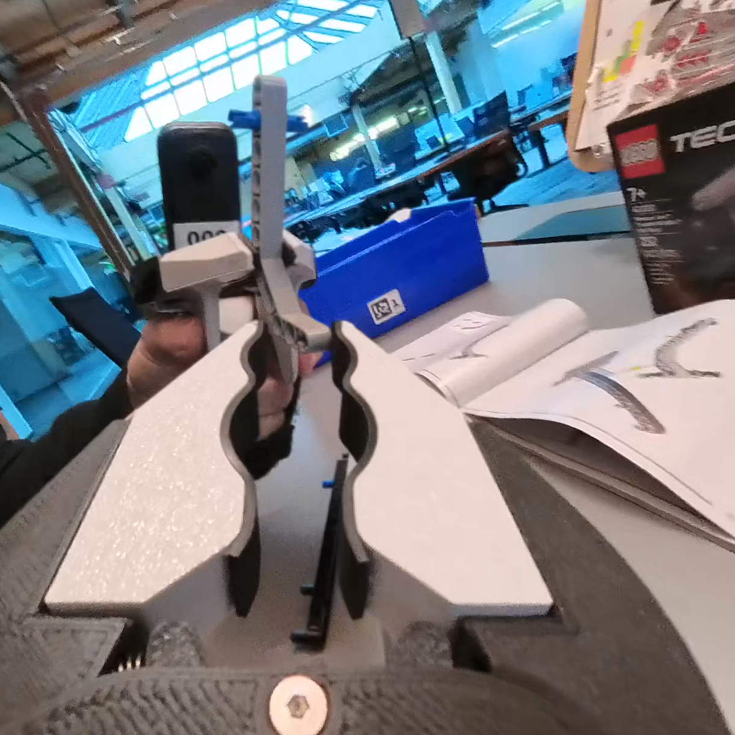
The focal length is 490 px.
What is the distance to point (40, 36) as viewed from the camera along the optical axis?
420.2 centimetres

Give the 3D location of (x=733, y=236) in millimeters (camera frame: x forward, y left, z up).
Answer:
(317, -206, 76)

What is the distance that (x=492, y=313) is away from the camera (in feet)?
1.758

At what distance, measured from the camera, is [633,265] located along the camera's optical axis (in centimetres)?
49.9

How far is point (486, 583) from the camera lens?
6.8cm

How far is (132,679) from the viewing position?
4.8 centimetres

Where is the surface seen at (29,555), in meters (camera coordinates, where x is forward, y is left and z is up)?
(0.062, 0.048, -0.027)

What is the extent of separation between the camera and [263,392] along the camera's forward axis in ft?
0.777

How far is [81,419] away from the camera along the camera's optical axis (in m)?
0.321

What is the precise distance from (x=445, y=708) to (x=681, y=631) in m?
0.173

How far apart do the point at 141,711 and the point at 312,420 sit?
42.5 cm

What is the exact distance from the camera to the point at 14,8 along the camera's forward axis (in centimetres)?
372.1

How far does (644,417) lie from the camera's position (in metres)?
0.246

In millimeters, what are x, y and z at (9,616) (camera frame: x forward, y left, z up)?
(55, 45, -31)
